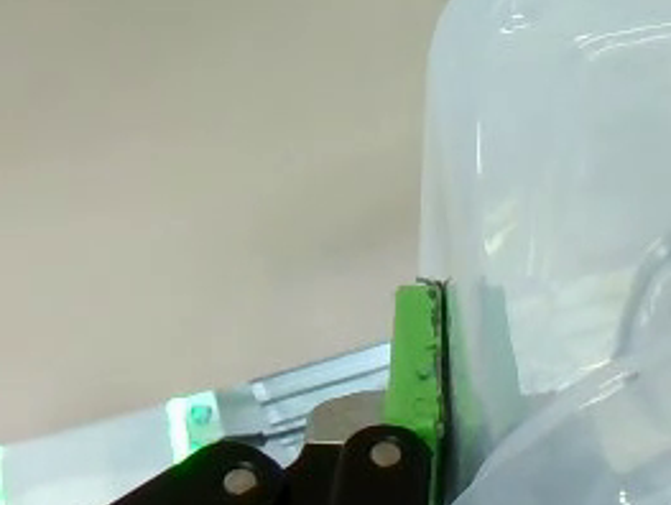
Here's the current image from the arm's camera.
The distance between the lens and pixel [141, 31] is 329 millimetres.
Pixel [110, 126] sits 355 millimetres from the camera.
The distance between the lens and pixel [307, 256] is 420 millimetres.
